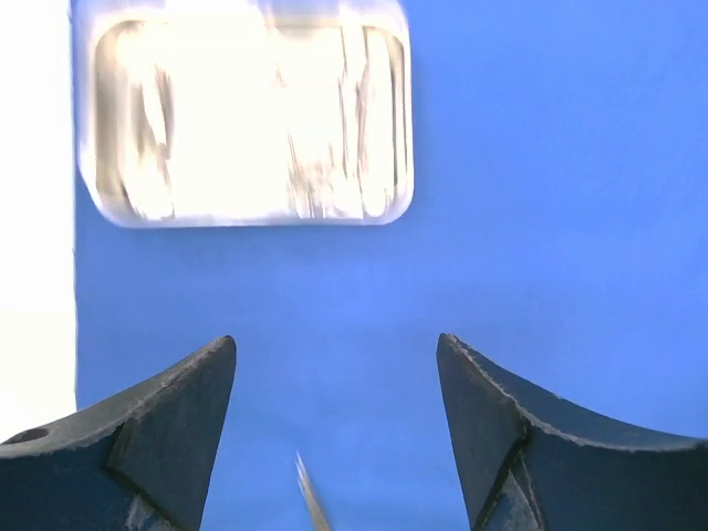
* **the tray seen at x=242, y=123 depth (from camera):** 36.9 centimeters.
* **sensor-to-spot at pixel x=611, y=310 distance:** 38.1 centimeters.
* **true distance the spot at pixel x=83, y=323 to the tray seen at x=242, y=123:** 21.3 centimeters.
